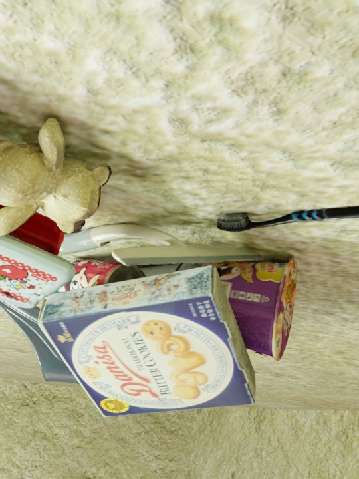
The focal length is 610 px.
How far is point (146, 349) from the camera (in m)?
0.62
